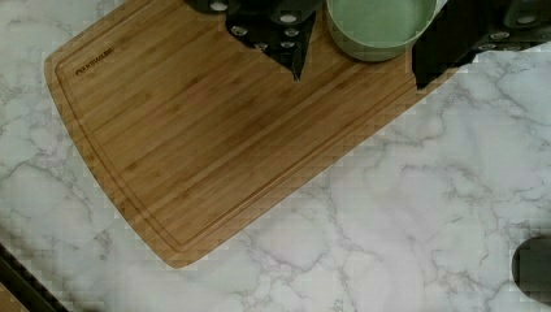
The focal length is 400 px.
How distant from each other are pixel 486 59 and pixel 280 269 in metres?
0.344

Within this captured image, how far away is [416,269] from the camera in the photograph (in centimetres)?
44.6

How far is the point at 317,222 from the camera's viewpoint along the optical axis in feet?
1.488

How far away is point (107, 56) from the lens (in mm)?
472

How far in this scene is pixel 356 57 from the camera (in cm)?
44.7

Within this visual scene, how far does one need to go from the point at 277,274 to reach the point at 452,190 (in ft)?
0.722

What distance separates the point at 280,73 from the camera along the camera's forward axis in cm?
46.3

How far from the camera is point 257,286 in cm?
44.5

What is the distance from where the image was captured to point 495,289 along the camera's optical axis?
1.453 ft

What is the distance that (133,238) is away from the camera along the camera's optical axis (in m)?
0.454

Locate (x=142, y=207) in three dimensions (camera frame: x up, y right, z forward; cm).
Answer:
(-6.1, -15.3, 44.2)

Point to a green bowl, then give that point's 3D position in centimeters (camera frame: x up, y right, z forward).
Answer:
(380, 25), at (14.1, 11.0, 44.7)

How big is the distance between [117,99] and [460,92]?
1.307ft

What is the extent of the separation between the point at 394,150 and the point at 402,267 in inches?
5.16

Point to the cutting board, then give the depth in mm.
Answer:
[195,130], 455 mm

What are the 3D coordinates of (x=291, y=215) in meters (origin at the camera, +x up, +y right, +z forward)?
(-0.072, 0.012, 0.455)
